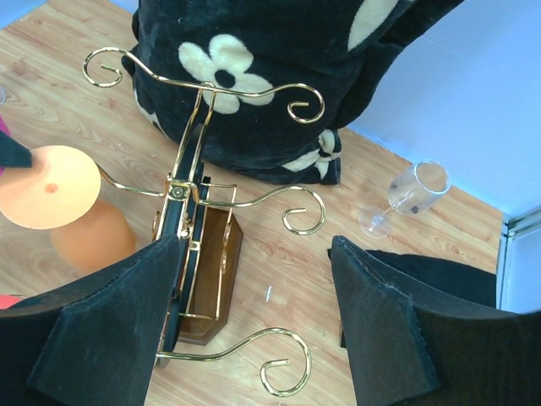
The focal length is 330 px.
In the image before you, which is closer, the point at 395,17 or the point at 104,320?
the point at 104,320

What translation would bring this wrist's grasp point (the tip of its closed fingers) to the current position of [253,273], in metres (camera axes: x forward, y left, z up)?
(0.391, 0.018, -0.100)

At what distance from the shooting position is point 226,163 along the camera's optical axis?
53.3 cm

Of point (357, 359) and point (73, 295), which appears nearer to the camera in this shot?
point (73, 295)

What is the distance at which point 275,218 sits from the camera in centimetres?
59.3

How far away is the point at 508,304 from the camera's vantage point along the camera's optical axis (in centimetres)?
63.2

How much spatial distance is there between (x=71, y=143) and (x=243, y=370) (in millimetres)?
481

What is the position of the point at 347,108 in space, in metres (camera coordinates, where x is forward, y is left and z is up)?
(0.490, -0.118, 0.137)

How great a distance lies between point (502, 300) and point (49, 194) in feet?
2.499

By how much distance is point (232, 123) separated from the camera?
17.33 inches

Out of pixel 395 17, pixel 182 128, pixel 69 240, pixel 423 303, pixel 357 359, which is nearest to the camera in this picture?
pixel 423 303

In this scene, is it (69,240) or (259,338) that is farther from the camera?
(259,338)

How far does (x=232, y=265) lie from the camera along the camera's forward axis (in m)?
0.529

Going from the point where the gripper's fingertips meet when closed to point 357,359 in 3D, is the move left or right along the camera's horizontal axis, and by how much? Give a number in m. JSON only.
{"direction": "right", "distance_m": 0.036}

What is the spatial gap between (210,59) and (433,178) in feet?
1.163

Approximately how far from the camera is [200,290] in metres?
0.499

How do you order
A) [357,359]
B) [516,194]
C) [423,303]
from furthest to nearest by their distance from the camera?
[516,194] → [357,359] → [423,303]

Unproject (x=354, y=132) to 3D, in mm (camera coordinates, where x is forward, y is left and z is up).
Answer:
(728, -192, 151)

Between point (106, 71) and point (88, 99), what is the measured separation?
0.081m

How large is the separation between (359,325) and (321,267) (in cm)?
47.1

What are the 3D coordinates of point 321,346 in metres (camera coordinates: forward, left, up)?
(0.509, -0.083, -0.226)

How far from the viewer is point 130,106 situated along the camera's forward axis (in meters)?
0.641

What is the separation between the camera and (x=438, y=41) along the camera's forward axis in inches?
20.55

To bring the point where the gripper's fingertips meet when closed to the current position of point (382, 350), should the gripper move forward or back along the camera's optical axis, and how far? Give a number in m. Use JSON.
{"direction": "back", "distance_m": 0.063}

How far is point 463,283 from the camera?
57.1 centimetres

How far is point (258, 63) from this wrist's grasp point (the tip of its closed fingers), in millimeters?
272

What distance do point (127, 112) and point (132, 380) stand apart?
0.624m
